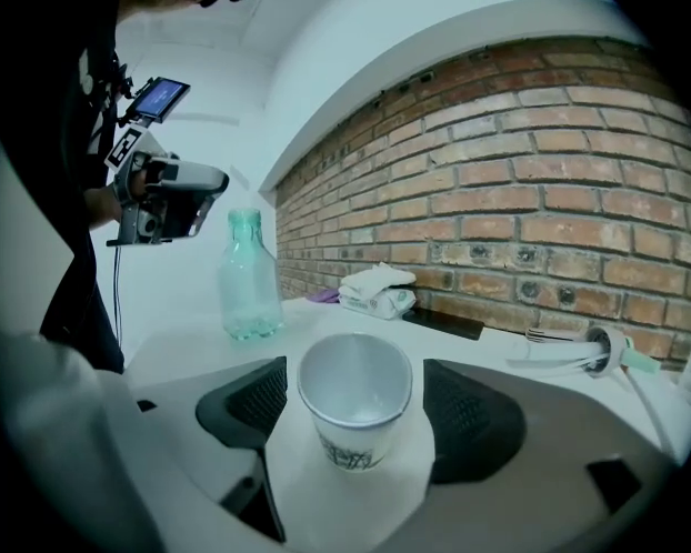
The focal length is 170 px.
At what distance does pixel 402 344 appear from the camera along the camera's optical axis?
25.9 cm

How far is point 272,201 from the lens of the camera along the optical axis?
4.130ft

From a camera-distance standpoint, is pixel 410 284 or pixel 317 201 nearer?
pixel 410 284

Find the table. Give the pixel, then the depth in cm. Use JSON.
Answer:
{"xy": [322, 319], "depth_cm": 39.1}

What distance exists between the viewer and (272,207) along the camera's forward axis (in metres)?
1.267

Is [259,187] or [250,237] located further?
[259,187]

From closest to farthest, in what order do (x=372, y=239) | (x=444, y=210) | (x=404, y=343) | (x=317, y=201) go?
(x=404, y=343), (x=444, y=210), (x=372, y=239), (x=317, y=201)

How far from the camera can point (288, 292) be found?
1.190 meters

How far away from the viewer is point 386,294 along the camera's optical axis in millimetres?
362

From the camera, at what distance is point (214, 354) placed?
220mm

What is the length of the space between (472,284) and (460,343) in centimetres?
14.3

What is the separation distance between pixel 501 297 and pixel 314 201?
804mm

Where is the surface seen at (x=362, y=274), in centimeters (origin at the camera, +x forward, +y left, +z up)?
(47.5, -4.9, 0.5)

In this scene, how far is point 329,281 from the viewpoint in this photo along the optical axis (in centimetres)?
73.4

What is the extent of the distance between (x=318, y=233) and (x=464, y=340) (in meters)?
0.702

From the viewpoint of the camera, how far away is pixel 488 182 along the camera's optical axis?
10.07 inches

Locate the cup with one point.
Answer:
(353, 419)

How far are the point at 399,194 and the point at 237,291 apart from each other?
1.478 ft

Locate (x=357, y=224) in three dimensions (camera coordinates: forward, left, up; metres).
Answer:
(0.567, -0.040, 0.179)
